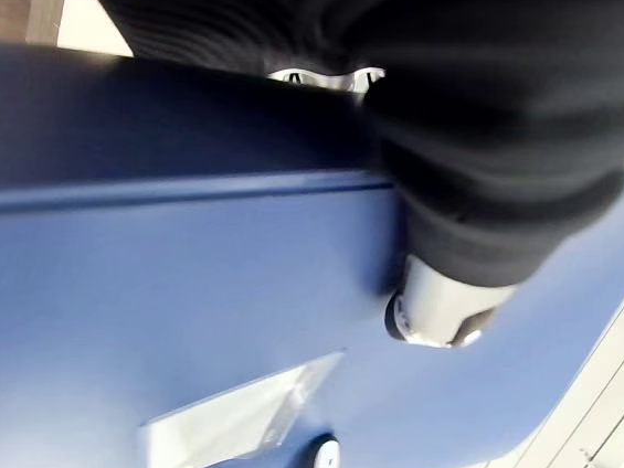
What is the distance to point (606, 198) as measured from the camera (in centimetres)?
6.1

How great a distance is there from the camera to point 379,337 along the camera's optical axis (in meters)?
0.10

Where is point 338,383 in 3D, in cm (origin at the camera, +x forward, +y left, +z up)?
(11.2, -0.9, -5.0)

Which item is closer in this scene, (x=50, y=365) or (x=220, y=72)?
(x=50, y=365)

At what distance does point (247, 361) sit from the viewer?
0.288 feet

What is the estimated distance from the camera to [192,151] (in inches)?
2.62

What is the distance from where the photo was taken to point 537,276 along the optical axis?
0.12 metres

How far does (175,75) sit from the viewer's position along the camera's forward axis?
0.281 feet

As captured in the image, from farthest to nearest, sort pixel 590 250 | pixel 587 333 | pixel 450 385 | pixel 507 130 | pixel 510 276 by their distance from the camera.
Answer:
1. pixel 587 333
2. pixel 450 385
3. pixel 590 250
4. pixel 510 276
5. pixel 507 130

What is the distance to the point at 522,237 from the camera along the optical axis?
0.06 meters

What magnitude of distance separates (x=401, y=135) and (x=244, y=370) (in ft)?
0.23

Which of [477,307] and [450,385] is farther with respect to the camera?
[450,385]

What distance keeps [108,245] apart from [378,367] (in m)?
0.09

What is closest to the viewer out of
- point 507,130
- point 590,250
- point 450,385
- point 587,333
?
point 507,130

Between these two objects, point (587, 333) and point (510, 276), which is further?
point (587, 333)

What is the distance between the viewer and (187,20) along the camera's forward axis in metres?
0.07

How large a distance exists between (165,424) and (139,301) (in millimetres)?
43

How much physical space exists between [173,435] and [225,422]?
0.047 ft

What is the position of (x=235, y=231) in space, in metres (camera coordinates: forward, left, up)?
(0.067, 0.015, 0.001)

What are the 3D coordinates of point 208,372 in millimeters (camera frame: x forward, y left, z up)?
(84, 26, -35)

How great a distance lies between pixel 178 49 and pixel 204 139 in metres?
0.02

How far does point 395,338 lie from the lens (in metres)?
0.10

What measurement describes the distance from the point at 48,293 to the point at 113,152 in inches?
1.10
